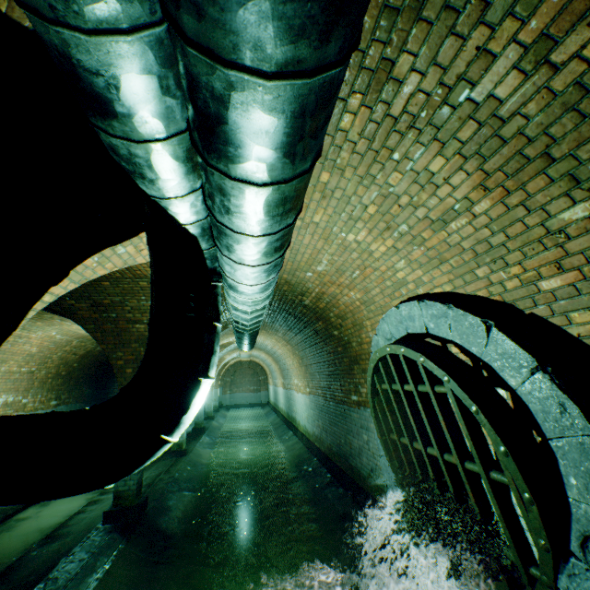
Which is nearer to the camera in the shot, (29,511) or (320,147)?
(320,147)

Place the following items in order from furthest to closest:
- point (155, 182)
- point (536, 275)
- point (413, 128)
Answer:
point (536, 275), point (413, 128), point (155, 182)

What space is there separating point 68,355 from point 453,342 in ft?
42.9

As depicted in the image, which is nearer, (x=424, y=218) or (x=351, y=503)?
(x=424, y=218)

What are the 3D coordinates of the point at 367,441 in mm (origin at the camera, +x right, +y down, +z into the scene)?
(1453, 2933, 5922)

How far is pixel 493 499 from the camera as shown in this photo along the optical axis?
2498 millimetres

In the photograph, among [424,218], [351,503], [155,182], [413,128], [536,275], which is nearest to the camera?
[155,182]

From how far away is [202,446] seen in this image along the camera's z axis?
12.5 metres

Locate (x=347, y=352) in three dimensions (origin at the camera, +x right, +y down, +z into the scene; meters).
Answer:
(1.14, 1.27, 6.48)

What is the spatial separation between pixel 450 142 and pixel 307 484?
8.60 meters

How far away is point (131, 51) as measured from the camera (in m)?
1.11

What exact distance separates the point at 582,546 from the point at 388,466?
276 cm

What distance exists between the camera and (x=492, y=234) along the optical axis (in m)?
2.31

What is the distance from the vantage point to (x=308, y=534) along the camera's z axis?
5598 millimetres

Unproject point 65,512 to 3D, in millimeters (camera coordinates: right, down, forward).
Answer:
(-5809, 5505, 7480)

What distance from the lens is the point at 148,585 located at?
4.30 m

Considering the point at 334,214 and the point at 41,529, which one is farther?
the point at 41,529

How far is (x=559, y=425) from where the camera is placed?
2020 millimetres

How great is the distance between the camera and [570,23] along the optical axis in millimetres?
1312

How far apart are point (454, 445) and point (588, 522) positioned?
3.39 feet

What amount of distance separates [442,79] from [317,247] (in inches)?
97.7

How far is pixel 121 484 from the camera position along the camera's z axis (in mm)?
5926

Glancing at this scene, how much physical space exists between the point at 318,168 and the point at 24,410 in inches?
494
